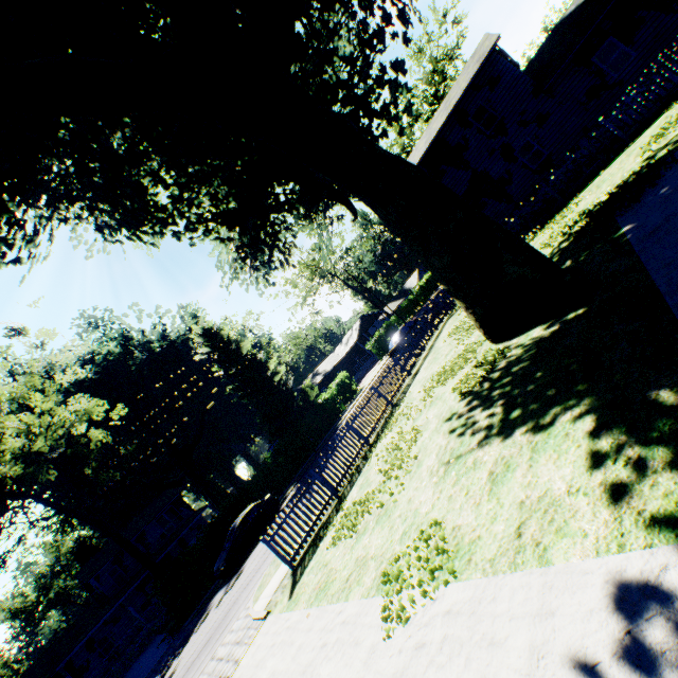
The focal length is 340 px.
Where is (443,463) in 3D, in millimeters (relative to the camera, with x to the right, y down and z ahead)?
(2012, 2400, 6535)

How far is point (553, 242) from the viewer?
1198 cm

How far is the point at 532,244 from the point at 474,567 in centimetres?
1511

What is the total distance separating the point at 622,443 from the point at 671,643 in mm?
1785

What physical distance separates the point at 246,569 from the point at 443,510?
14.7 m

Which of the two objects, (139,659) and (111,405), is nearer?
(139,659)

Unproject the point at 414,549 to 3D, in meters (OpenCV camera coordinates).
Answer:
(1.14, 3.17, 5.11)

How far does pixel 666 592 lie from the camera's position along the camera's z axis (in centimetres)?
226

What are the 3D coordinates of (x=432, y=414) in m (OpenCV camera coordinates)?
(2.58, 2.08, 9.31)

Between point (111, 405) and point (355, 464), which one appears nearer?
point (355, 464)

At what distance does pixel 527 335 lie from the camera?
774 centimetres

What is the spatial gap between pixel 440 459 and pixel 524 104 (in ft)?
71.9

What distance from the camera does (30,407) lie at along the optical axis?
37.5 m

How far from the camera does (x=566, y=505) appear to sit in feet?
11.3

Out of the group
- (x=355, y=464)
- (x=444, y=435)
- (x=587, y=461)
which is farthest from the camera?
(x=355, y=464)

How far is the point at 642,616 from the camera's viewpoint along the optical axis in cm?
228

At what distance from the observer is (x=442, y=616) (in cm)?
375

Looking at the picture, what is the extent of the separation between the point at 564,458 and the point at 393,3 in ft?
45.4

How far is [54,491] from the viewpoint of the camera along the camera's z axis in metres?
50.5

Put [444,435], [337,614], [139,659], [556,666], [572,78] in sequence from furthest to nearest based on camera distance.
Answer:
[139,659] > [572,78] > [444,435] > [337,614] > [556,666]

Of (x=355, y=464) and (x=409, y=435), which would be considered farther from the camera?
(x=355, y=464)

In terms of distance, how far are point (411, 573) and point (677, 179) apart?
30.2 feet

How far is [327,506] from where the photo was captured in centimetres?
1117
